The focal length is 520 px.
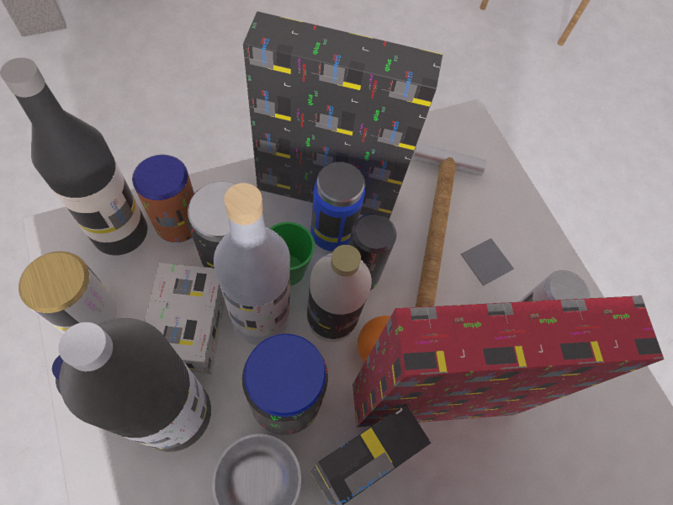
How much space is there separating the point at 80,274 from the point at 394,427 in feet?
1.244

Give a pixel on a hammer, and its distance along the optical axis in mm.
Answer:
[440,211], 751 mm

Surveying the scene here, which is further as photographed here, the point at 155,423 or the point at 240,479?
the point at 240,479

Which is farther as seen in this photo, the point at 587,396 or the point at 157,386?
the point at 587,396

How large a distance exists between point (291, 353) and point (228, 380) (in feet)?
0.539

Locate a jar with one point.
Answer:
(336, 204)

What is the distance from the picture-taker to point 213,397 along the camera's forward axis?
2.089 feet

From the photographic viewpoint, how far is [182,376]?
457mm

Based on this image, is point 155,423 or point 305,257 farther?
point 305,257

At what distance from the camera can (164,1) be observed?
7.174ft

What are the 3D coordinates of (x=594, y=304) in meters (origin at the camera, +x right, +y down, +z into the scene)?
(0.205, 0.041, 0.410)

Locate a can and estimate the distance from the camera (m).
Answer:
(373, 242), 0.597 m

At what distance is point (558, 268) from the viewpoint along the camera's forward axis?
756 millimetres

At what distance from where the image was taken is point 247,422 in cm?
62.7

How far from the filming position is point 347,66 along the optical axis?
520 mm

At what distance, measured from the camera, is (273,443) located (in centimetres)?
60.2

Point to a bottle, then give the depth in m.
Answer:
(132,384), 0.384 m

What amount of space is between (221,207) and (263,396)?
0.752 feet

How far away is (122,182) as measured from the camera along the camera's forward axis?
2.021 ft

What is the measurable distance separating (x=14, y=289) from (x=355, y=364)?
4.530 ft

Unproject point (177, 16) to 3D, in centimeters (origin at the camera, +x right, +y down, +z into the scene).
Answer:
(-66.6, -98.6, 215.5)
